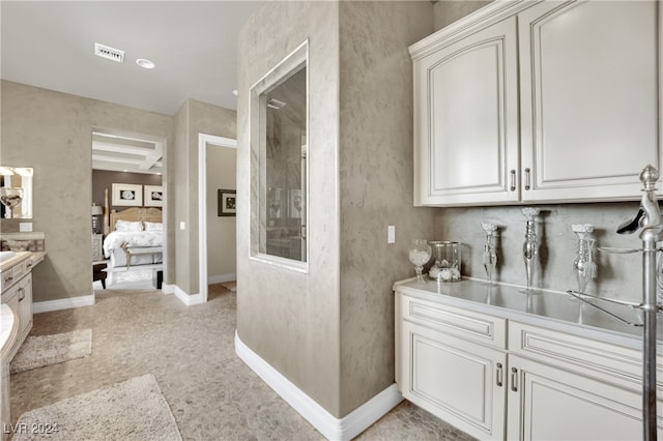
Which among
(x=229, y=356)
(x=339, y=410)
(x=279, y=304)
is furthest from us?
(x=229, y=356)

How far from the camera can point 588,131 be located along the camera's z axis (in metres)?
1.39

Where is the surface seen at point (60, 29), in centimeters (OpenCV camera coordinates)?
(-246, -173, 267)

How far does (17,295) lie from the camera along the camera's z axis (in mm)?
2695

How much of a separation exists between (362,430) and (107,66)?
169 inches

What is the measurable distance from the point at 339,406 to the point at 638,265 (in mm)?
1719

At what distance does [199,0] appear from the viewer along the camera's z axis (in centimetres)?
232

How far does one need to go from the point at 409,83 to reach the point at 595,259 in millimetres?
1540

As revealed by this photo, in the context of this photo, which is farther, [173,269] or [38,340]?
[173,269]

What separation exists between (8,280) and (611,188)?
4149 mm

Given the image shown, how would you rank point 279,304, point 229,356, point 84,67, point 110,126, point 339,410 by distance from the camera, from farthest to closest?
point 110,126
point 84,67
point 229,356
point 279,304
point 339,410

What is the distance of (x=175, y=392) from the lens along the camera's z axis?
2125mm

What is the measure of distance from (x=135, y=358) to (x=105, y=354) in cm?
33

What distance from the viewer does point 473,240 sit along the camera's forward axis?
2107 millimetres

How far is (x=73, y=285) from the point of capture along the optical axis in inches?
160

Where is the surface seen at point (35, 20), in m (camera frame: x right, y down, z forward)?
(-2.56, -1.73, 2.55)

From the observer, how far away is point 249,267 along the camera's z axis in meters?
2.53

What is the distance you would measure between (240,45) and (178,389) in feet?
9.57

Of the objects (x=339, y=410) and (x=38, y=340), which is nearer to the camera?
(x=339, y=410)

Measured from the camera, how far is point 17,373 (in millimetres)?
2350

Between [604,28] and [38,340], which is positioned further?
[38,340]

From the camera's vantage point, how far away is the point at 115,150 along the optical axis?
21.9ft

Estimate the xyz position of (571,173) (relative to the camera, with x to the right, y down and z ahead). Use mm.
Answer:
(1172, -230, 1440)
